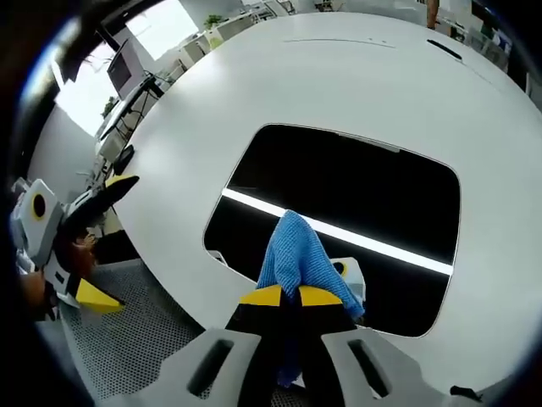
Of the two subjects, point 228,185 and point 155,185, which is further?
point 155,185

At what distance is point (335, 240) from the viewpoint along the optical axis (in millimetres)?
132

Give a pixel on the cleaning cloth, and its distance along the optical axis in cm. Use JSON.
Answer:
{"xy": [299, 254], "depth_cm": 10.3}

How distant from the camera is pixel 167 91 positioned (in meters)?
0.509

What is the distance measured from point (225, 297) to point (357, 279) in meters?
0.118

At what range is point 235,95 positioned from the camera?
259 millimetres

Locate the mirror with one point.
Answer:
(356, 195)

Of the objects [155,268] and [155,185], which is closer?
[155,268]

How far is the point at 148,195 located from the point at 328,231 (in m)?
0.286

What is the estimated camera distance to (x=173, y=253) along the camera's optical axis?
183 mm

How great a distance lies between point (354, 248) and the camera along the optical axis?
0.410 feet

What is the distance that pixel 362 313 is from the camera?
0.103 meters

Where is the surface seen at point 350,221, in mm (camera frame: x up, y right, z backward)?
(-13, 56, -133)

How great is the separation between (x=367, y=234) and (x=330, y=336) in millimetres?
90

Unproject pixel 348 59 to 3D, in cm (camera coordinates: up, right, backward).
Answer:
(25.9, 12.2, -21.9)

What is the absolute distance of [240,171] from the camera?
185 millimetres

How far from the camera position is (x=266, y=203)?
16.2 centimetres

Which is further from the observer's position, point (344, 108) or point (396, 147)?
point (344, 108)

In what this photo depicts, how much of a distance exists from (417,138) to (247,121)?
21.1cm
